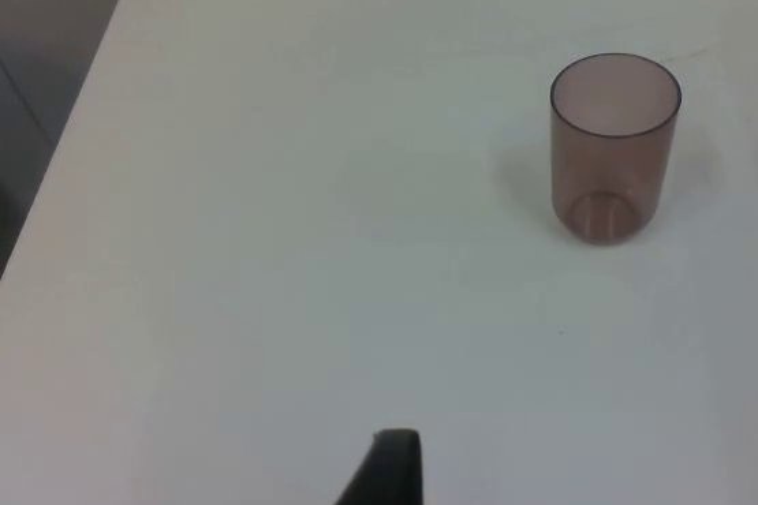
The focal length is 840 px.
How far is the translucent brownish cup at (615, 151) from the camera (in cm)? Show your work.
Actual size ≈ 10.8 cm
Edges: (615, 53), (615, 242)
Size in the image = 242 − 53 = 189 px
Distance from the camera = focal length × actual size ÷ size in the image = 840 × 10.8 ÷ 189 = 48.0 cm
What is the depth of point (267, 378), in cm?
45.6
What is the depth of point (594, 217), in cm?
48.0
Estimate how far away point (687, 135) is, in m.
0.555
